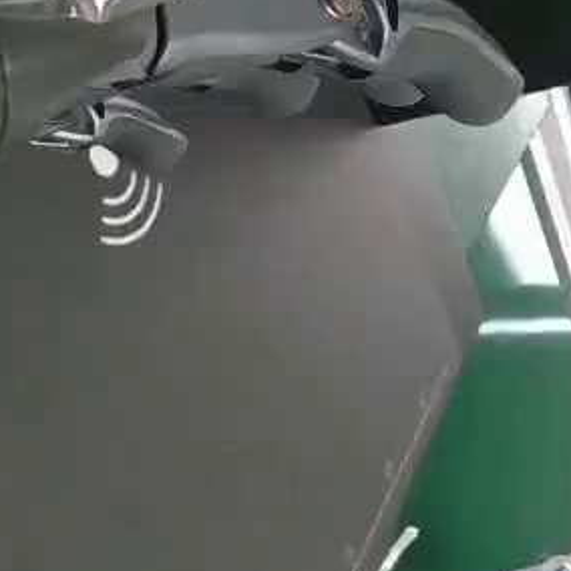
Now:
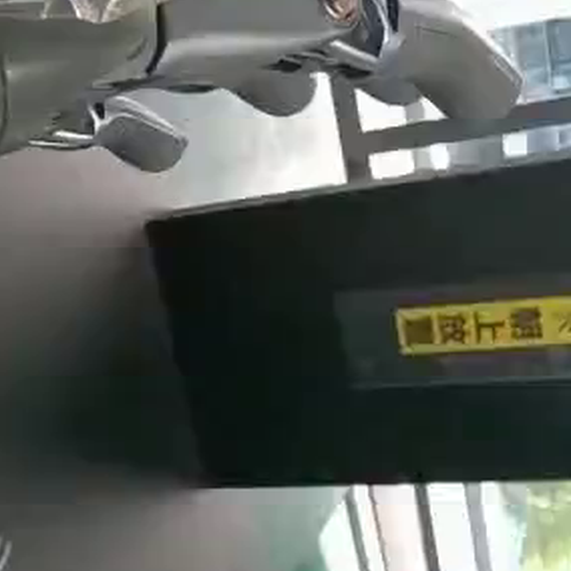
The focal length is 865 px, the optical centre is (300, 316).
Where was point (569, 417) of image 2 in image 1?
out of view
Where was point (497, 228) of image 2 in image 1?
out of view
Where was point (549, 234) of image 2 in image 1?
out of view
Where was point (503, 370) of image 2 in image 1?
out of view
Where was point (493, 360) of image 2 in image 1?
out of view
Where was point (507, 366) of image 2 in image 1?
out of view
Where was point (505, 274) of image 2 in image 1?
out of view
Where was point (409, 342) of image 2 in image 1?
out of view
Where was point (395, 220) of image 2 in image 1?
out of view
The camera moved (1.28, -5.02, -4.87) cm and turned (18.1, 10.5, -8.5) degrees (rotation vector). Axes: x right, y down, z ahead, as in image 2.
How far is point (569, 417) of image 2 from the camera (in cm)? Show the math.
In image 1: out of view, so can't triangulate
Estimated depth ≈ 37.7 cm
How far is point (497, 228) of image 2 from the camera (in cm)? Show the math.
In image 1: out of view, so can't triangulate
Estimated depth ≈ 36.8 cm
